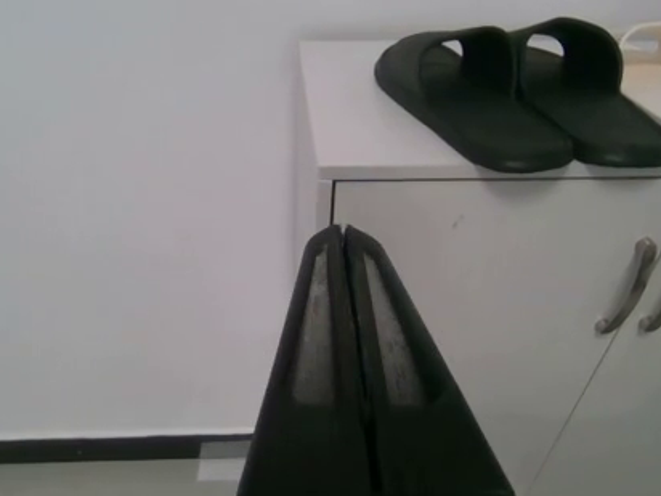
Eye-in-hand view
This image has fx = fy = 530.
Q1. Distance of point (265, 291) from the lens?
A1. Maybe 69cm.

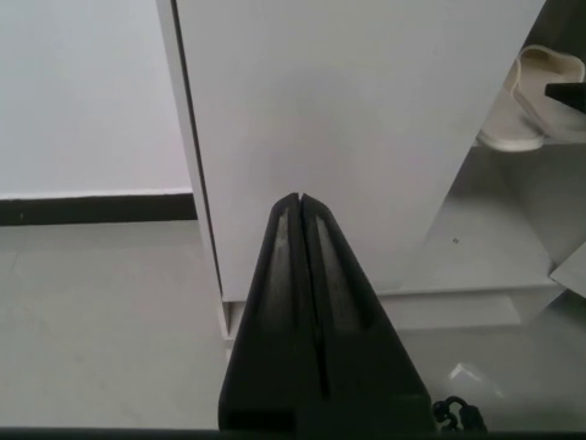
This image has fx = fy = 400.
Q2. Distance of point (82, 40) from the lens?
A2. Maybe 48cm.

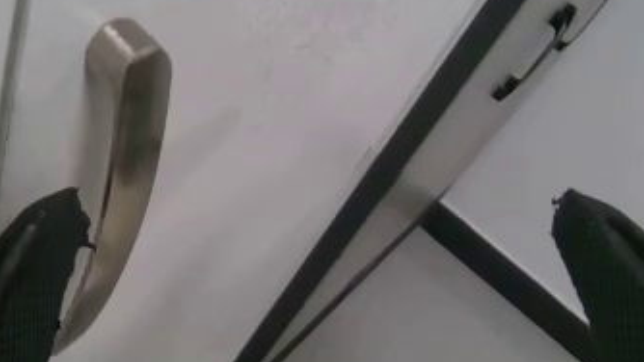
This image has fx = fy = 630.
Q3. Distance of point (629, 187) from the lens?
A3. Maybe 119cm.

